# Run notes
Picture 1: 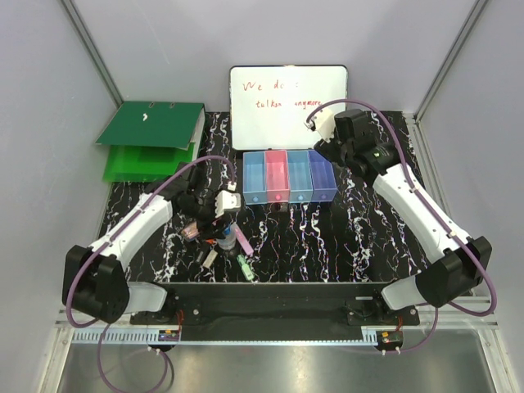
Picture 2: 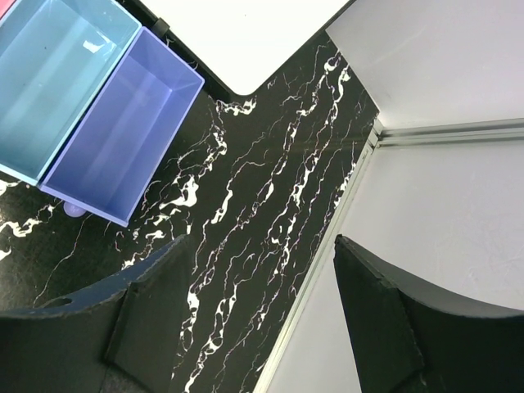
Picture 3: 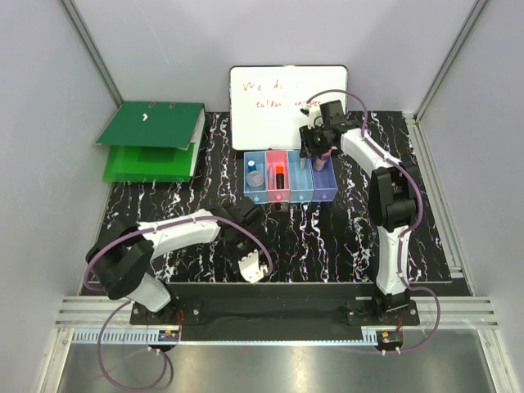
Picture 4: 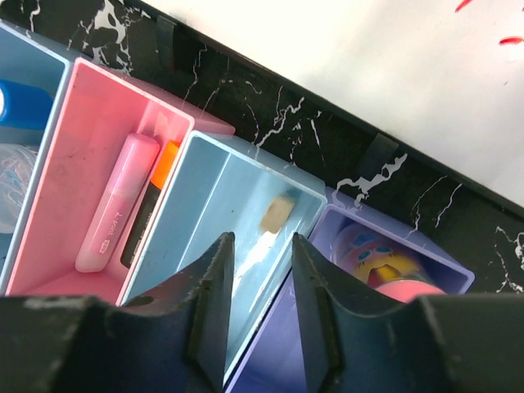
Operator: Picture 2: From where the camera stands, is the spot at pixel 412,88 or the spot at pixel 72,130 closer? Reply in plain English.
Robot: That would be the spot at pixel 72,130.
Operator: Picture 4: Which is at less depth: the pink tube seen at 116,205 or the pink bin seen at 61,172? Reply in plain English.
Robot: The pink bin is closest.
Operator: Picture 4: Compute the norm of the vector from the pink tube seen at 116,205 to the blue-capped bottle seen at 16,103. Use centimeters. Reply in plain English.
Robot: Somewhere around 8.6 centimetres.
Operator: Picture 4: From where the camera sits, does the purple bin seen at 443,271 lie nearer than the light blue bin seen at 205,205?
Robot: Yes
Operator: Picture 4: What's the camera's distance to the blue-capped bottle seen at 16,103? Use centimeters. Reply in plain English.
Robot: 18.8 centimetres, roughly.
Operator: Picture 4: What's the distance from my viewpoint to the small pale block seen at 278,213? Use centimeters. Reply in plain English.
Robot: About 16.9 centimetres from the camera.
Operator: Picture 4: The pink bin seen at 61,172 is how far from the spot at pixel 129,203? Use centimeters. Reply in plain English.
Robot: About 5.5 centimetres apart.
